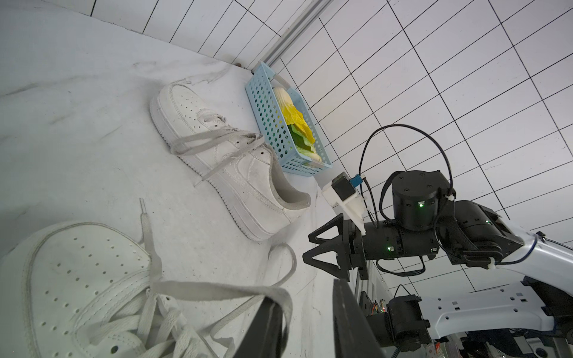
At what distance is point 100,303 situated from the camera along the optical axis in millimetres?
140

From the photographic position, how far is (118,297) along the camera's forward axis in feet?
0.48

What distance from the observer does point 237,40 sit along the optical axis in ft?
1.72

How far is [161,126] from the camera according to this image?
0.931 feet

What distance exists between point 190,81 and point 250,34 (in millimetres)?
244

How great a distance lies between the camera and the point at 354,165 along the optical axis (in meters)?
0.67

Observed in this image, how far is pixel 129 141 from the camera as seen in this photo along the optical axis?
25.6cm

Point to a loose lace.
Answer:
[217,292]

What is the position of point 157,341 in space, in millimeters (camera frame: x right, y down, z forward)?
(-99, 108, 143)

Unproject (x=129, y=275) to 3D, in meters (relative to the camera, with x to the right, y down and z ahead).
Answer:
(-0.130, 0.070, 0.156)

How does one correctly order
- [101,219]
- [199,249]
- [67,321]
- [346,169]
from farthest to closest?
[346,169]
[199,249]
[101,219]
[67,321]

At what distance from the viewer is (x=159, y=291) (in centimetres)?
15.6

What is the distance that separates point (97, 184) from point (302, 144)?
1.298ft

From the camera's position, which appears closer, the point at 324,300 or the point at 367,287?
the point at 324,300

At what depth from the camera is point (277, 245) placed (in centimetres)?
39.1

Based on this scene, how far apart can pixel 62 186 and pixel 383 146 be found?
0.66 m

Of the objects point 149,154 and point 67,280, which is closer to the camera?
point 67,280

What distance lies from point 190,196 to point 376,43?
60.1 cm
